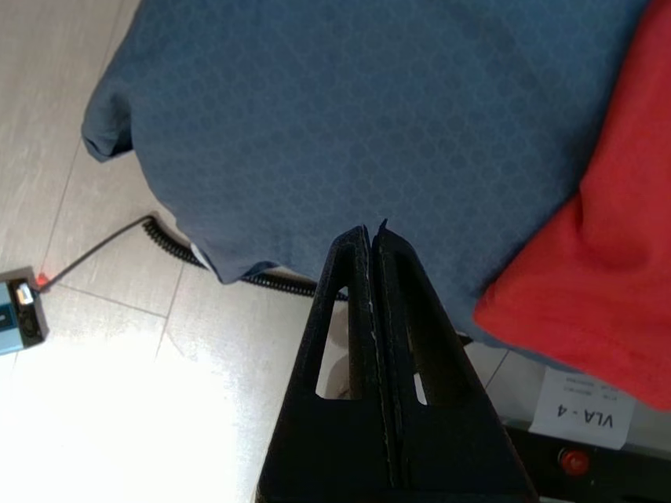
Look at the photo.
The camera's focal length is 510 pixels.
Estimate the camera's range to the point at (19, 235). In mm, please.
767 millimetres.
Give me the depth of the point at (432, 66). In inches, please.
7.5 inches.
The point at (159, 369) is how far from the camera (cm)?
77.8 centimetres.
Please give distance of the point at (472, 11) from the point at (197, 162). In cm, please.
13.1 centimetres.
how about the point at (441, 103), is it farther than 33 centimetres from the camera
No.
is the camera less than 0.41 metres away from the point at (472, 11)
Yes.
